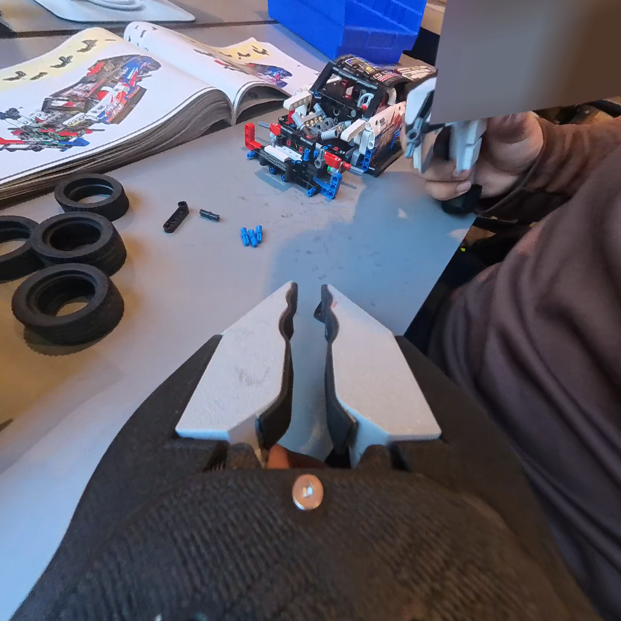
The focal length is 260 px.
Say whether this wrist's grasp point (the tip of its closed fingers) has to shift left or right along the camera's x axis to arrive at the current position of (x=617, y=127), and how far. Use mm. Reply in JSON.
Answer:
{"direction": "right", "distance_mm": 316}

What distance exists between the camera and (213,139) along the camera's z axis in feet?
0.94

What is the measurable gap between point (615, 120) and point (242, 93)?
402 millimetres

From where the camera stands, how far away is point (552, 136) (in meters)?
0.26

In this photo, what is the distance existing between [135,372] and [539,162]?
0.39 metres

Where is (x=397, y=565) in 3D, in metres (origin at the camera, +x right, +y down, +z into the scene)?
(0.014, 0.041, 0.041)

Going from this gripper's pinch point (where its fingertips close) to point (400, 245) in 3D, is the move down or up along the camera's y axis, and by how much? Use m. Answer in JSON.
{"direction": "up", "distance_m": 0.047}

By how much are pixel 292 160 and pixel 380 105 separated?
14.2 cm

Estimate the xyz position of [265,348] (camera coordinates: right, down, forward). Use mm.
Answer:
(-15, 13, 89)

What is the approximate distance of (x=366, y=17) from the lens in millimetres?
606

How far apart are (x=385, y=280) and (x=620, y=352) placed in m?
0.14

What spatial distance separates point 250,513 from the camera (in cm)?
4.7

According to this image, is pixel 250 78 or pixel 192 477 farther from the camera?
pixel 250 78

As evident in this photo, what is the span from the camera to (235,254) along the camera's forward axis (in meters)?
0.20

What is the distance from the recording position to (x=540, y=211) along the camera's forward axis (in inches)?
12.24

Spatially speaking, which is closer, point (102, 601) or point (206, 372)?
point (102, 601)

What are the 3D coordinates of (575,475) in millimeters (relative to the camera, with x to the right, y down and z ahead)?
(157, 98, 154)

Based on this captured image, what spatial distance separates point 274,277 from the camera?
0.20 metres

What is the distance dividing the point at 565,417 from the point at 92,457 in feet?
0.86

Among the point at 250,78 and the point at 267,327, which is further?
the point at 250,78

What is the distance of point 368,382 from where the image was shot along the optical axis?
0.08 metres

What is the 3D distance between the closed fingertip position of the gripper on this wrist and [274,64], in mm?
496

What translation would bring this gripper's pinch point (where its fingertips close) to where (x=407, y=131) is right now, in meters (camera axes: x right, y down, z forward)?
(0.062, -0.098, 0.012)

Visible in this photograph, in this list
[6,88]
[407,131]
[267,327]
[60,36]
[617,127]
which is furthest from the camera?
[60,36]

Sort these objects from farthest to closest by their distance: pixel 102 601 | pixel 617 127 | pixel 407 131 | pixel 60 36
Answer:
pixel 60 36 → pixel 617 127 → pixel 407 131 → pixel 102 601

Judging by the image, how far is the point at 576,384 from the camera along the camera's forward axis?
0.504 ft

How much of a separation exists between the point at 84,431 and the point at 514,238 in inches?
40.80
